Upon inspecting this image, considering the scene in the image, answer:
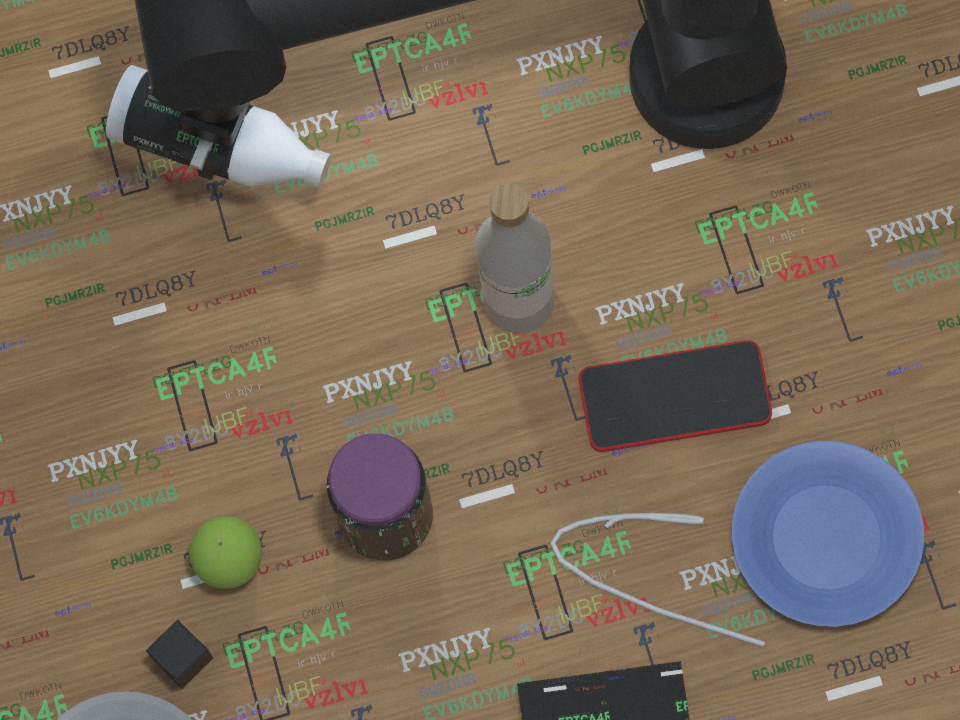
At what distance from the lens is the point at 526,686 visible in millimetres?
2299

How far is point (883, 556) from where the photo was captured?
7.620 ft

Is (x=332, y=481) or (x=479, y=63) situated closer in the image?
(x=332, y=481)

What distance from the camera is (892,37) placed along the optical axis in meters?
2.472

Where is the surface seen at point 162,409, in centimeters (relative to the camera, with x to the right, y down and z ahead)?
(-26.8, 4.2, 239.8)

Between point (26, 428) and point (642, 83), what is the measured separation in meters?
0.601

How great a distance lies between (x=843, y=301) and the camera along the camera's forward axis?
2399mm

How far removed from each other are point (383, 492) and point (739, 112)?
46.9cm

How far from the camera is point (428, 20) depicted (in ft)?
8.195

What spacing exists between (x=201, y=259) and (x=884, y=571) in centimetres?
63.7

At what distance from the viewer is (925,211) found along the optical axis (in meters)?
2.421

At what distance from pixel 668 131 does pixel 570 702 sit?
1.642 ft

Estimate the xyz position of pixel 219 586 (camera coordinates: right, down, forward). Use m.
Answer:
(-0.213, 0.185, 2.316)

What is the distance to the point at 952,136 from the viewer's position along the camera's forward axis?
8.008 ft

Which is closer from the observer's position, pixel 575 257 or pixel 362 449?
pixel 362 449

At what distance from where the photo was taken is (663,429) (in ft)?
7.753
